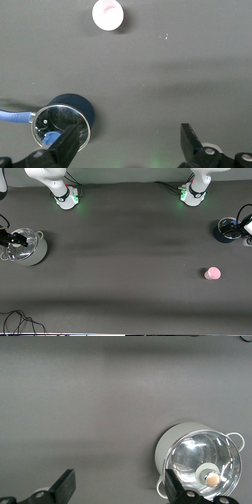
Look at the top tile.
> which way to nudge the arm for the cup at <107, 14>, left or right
left
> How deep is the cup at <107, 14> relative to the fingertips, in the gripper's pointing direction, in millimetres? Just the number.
324
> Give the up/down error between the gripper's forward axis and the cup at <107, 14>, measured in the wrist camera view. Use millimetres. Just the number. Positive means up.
185
